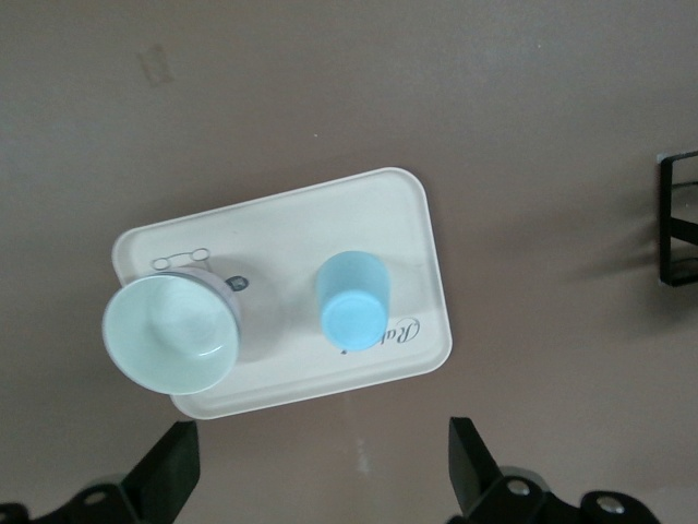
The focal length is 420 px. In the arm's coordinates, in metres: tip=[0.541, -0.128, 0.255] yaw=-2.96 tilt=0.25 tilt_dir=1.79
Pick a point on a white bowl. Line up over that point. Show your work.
White bowl: at (171, 333)
Spot straight below the gripper: (338, 241)
Error right in the picture ≈ -0.168 m
Error up in the picture ≈ -0.087 m
Picture right, in the arm's axes = (cos(yaw), sin(yaw)) = (cos(-2.96), sin(-2.96)) = (-0.984, -0.181)
Picture up, in the arm's axes = (-sin(yaw), cos(yaw)) = (0.181, -0.984)
Move = error right * picture right + error up * picture up = -0.168 * (-0.984, -0.181) + (-0.087) * (0.181, -0.984) = (0.150, 0.116) m
Goal = tip + move = (0.541, -0.128) + (0.150, 0.116) = (0.691, -0.012) m
Length of the move = sqrt(0.150^2 + 0.116^2) = 0.190 m
Lined up already (within 0.02 m)? 0.190 >= 0.02, so no
